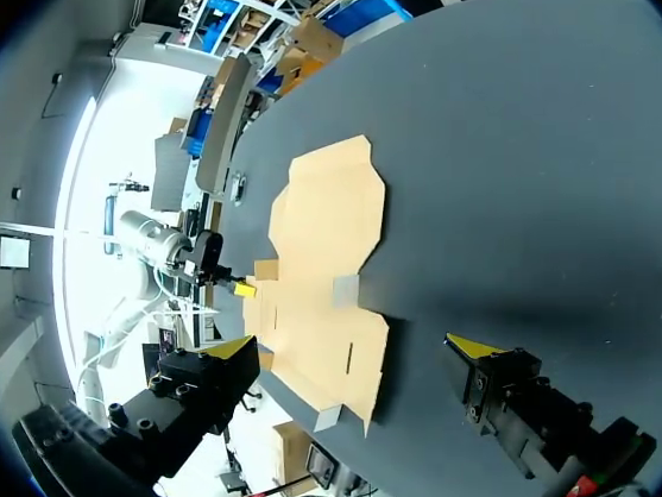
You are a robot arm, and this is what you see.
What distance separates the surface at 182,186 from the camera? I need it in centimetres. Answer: 268 cm
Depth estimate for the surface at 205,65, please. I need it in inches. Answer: 98 in
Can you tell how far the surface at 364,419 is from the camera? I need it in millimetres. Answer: 252 mm
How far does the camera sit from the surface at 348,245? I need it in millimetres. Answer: 311 mm
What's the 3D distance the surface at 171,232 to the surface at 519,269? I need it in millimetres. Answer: 609 mm
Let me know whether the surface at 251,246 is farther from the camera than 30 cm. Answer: yes
